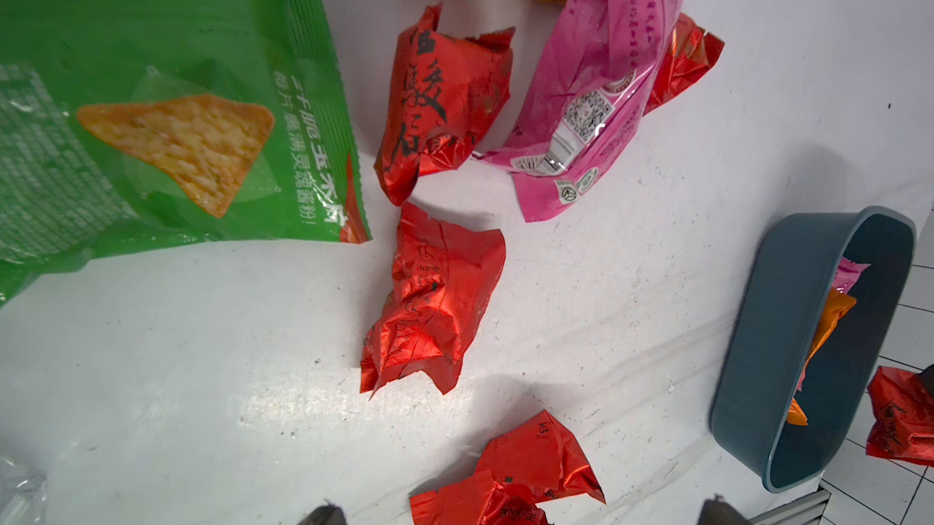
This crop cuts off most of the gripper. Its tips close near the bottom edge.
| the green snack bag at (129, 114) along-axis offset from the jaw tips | 4.8 centimeters. |
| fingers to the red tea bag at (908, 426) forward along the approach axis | 14.6 centimeters. |
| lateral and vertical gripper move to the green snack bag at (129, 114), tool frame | Left by 10.0 centimeters; up by 8.5 centimeters. |
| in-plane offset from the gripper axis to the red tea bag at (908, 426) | Right by 29.9 centimeters; down by 11.4 centimeters. |
